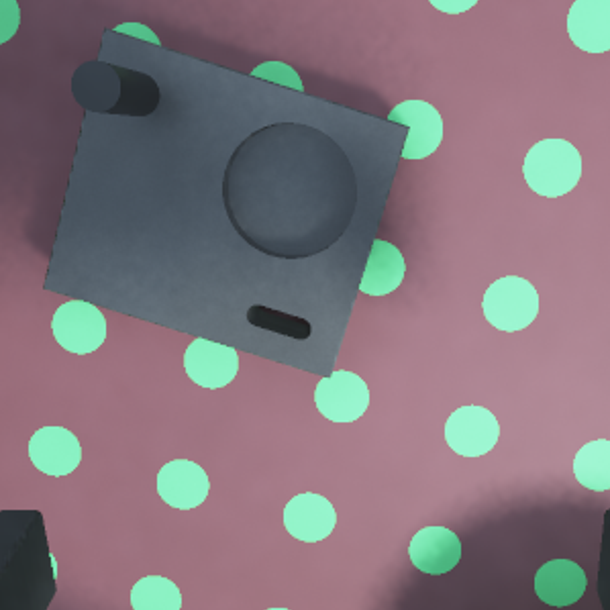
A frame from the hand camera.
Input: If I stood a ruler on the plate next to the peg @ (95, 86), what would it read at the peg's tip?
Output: 26mm
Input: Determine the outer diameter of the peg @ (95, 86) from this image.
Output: 10mm
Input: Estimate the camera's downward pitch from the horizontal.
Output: 77 degrees
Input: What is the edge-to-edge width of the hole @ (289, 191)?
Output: 30mm
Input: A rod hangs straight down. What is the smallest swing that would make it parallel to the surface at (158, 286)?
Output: 90 degrees
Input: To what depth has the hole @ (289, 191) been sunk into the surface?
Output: 6mm
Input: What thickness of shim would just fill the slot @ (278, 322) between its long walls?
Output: 5mm
